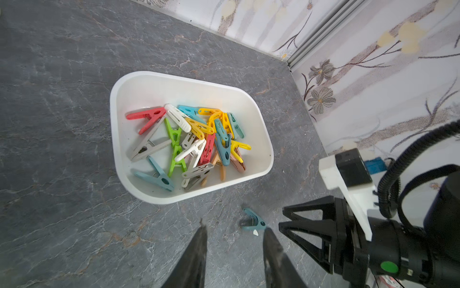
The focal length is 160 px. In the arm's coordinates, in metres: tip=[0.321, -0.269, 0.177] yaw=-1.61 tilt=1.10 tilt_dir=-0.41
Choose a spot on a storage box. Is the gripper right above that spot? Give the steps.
Storage box: pixel (117, 99)
Going straight down, the gripper lands at: (161, 236)
Gap right in the image ~ -0.091 m
Gap up in the image ~ 0.128 m
Image right, in the arm's axes = (cos(yaw), sin(yaw)) = (cos(-1.61), sin(-1.61)) = (-0.039, -0.999)
Image up, in the arm's axes = (-sin(yaw), cos(yaw)) = (0.999, -0.039)
Move = gap right * image right + gap up * image up = -0.091 * (-0.039, -0.999) + 0.128 * (0.999, -0.039) = (0.131, 0.086) m
Goal = tip + move = (0.321, -0.269) + (0.131, 0.086) = (0.452, -0.183) m
Length of the move = sqrt(0.131**2 + 0.086**2) = 0.157 m
Lined up (within 0.02 m)? 0.157 >= 0.02, so no
